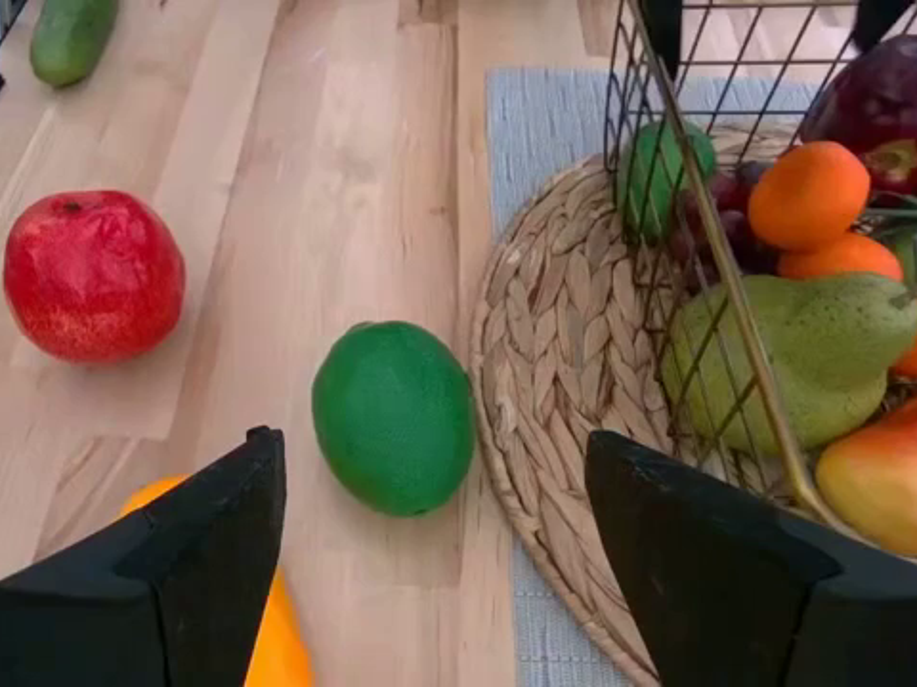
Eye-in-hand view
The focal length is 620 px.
Prompt: Where should a robot be, right or left of the cucumber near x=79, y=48, to push it away from the side edge of the picture it's nearest?
Response: Left

Prompt: Which direction, left or right, would you tug the cucumber to get it farther from the middle of the image?
Response: Left

Prompt: If you had to nudge the red fruit near x=92, y=254 into the gripper's reach, which direction, right or left, in the camera frame would you nudge it?
Response: Right

Prompt: Should a stitched panorama frame go on the right or left edge to reveal more space on the red fruit near x=92, y=254's side of the gripper?
Response: Left

